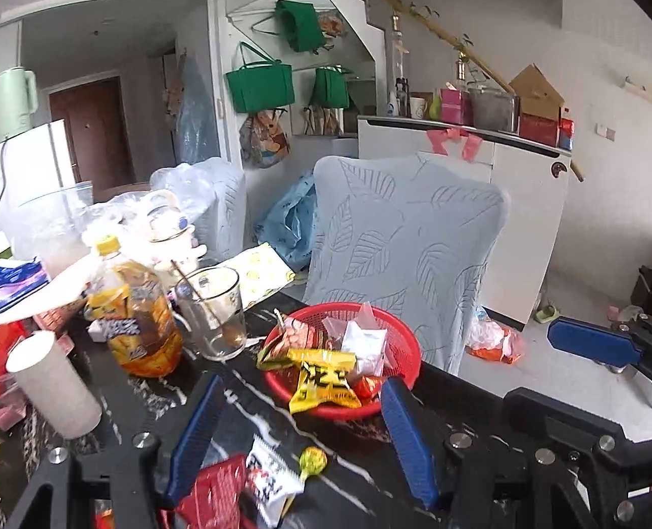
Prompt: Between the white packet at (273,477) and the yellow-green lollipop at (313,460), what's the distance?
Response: Roughly 44 mm

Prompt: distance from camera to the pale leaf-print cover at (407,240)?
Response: Roughly 635 mm

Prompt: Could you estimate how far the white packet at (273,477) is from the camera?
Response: Roughly 220 mm

